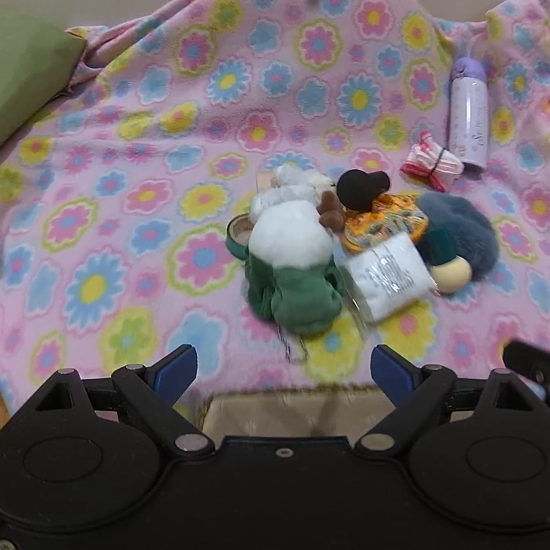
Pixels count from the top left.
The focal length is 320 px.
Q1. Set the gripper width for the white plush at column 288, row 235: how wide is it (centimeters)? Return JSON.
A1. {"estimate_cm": 5.1}

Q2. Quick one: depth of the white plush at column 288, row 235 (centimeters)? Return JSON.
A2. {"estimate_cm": 19.3}

